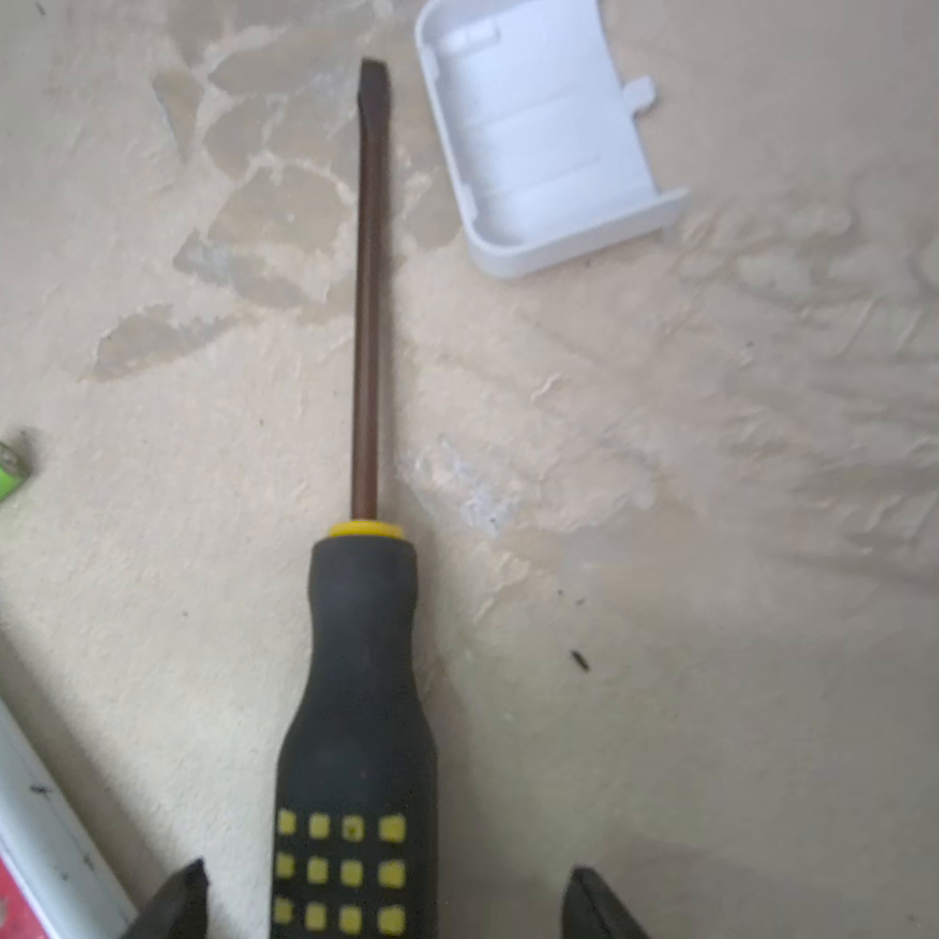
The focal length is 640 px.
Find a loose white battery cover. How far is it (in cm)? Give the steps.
Location: (550, 137)
Endpoints: (442, 147), (656, 91)
Apparent size = √((656 − 442)² + (147 − 91)²) = 221 px
True size ≈ 4.1 cm
Depth = focal length × true size / apparent size = 640 × 4.1 / 221 = 11.9 cm
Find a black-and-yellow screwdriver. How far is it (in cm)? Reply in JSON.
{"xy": [356, 779], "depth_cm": 9.3}
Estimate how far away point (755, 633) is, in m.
0.106
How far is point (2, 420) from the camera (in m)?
0.145
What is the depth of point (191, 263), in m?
0.140
